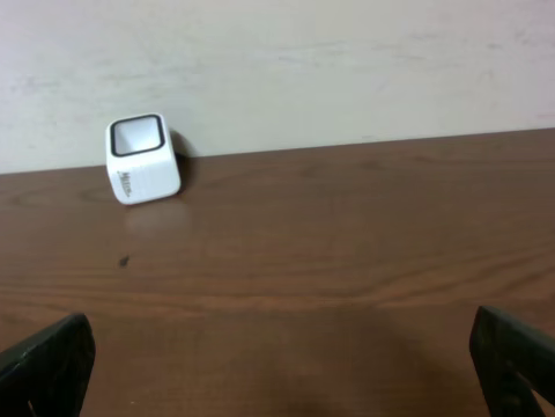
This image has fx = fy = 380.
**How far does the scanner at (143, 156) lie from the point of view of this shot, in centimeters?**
About 48 centimeters from the camera.

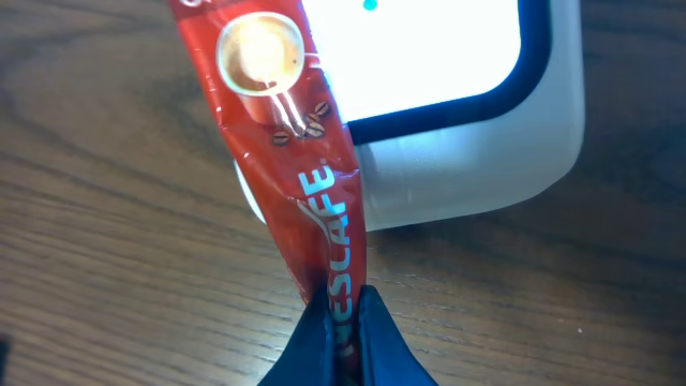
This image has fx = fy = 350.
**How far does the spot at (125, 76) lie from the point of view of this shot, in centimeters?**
About 18 centimeters from the camera.

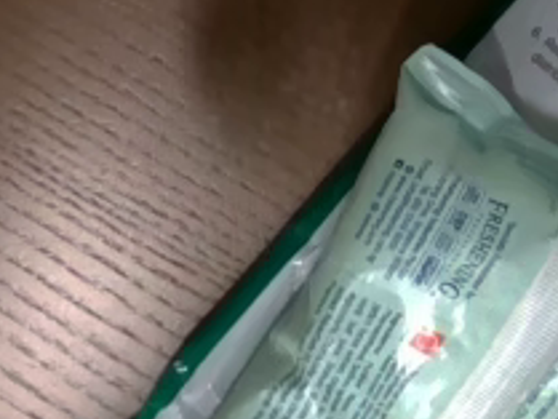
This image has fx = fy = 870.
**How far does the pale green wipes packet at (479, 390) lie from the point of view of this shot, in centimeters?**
About 17 centimeters from the camera.

